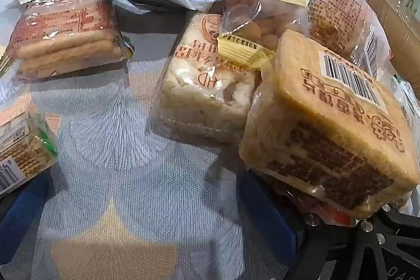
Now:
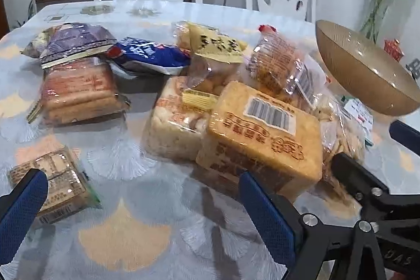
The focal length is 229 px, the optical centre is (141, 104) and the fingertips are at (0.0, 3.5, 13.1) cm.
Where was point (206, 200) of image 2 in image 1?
[235, 210]
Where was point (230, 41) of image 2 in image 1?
out of view
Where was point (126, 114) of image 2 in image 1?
[129, 64]
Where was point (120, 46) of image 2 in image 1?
out of view
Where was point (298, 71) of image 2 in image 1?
[367, 34]
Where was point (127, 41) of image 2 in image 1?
out of view
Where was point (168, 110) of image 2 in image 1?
[191, 65]
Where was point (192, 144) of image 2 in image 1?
[226, 124]
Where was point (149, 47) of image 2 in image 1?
out of view
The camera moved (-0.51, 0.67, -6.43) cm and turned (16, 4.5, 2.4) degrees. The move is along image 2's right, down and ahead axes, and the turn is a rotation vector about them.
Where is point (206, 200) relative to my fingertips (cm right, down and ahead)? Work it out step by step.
Match in image 1: (235, 210)
Lens distortion: noticeable, but triangulation still works here
Corrected for the turn = (235, 210) rotated by (-16, -4.5, -2.4) degrees = (237, 292)
Parallax in y = 292 - 200 = 92 px
Pixels from centre = 292 - 104 = 188 px
Depth = (focal length × move down - pixels from centre × move ahead) / parallax = (229 × 0.67 - 188 × (-6.43)) / 92 = (153.43 - (-1208.84)) / 92 = 1362.27 / 92 = 14.8 cm
Right of the camera ≈ 4.6 cm
Down from the camera ≈ 6.8 cm
Offset = (right, down, depth) - fingertips = (4.6, 6.8, 14.8) - (0.0, 3.5, 13.1) = (4.6, 3.3, 1.7) cm
If I closed now, would that point be between the fingertips? no
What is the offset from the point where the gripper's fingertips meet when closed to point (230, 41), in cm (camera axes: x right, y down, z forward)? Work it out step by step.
Match in image 1: out of view, so can't triangulate
Depth ≈ 18.6 cm
Right of the camera ≈ 7.8 cm
Down from the camera ≈ -5.6 cm
Offset = (right, down, depth) - fingertips = (7.8, -5.6, 18.6) - (0.0, 3.5, 13.1) = (7.8, -9.1, 5.5) cm
If I closed now, would that point be between the fingertips? no
